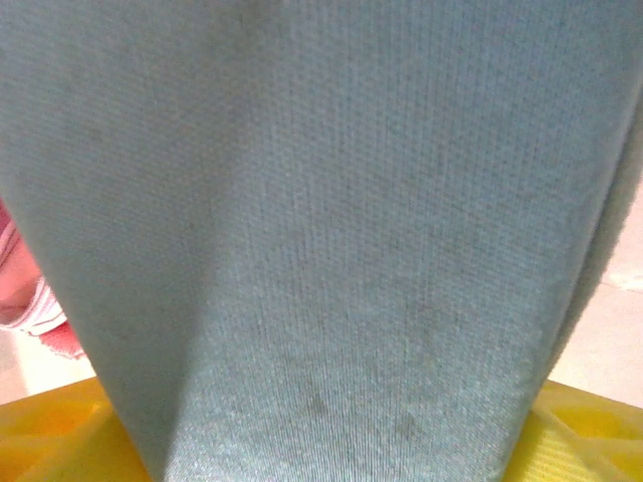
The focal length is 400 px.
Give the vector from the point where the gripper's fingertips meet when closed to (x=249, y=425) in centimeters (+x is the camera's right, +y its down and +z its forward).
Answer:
(-1.3, -0.3, -2.8)

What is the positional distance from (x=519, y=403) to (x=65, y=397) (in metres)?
0.080

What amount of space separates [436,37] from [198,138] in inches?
1.30

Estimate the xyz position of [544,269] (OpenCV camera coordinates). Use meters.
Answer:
(0.032, 0.004, 0.056)

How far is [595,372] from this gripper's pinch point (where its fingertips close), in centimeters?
13.5

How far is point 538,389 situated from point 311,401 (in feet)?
0.121

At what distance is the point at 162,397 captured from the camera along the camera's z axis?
0.064 m

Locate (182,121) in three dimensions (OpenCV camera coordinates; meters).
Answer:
(-0.018, -0.016, 0.052)

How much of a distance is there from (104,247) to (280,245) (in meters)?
0.025

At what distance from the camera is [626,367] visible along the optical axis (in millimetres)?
158

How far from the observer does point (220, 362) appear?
0.062 m

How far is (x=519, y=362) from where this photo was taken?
0.197ft

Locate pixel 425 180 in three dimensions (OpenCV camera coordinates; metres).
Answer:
(0.014, -0.008, 0.053)

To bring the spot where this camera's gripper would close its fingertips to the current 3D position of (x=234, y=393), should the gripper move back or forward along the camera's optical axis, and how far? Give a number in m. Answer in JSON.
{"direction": "back", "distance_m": 0.030}

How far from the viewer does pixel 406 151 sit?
53 mm

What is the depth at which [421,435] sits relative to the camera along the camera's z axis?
0.211 feet

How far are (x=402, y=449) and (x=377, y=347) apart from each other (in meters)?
0.019

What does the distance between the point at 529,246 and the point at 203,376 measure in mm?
53

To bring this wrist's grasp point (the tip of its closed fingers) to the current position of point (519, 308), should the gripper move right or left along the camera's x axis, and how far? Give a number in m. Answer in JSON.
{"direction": "right", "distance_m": 0.028}

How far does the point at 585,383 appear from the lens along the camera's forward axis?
16.7 centimetres

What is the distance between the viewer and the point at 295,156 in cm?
5.4

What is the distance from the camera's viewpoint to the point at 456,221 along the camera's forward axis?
0.180 ft
